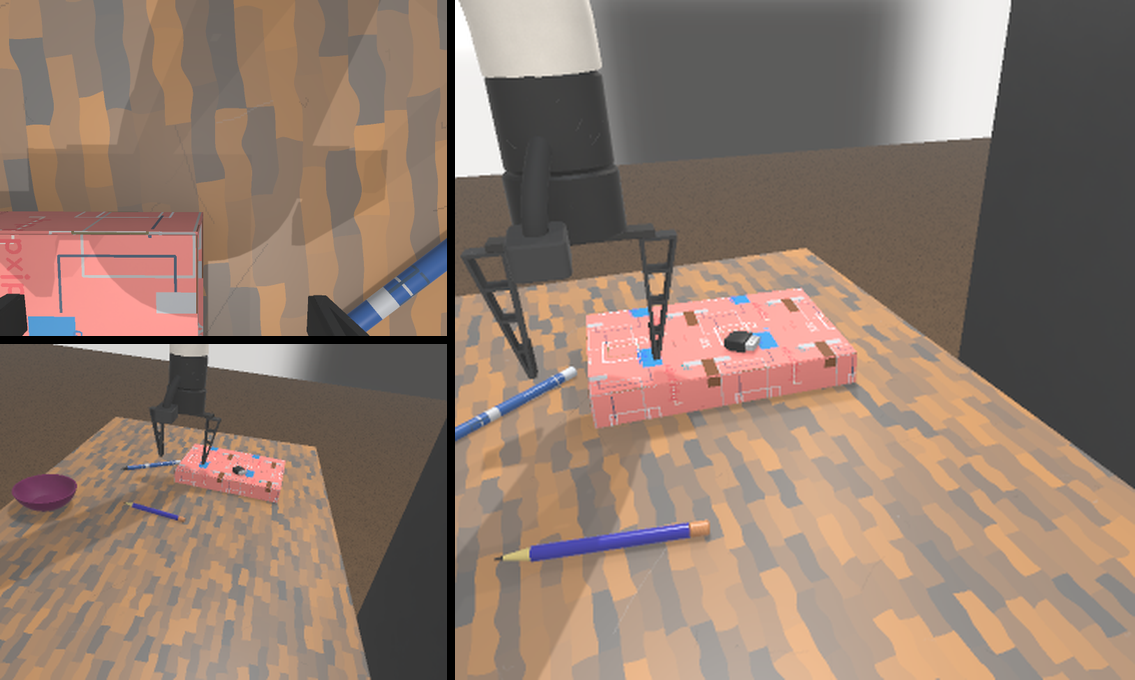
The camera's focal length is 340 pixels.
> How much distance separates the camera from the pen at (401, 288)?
0.134 m
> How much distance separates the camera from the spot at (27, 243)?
0.111 m
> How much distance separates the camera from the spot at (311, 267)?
0.142 m
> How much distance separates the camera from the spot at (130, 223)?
0.122 m
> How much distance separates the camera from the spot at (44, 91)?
0.135 m
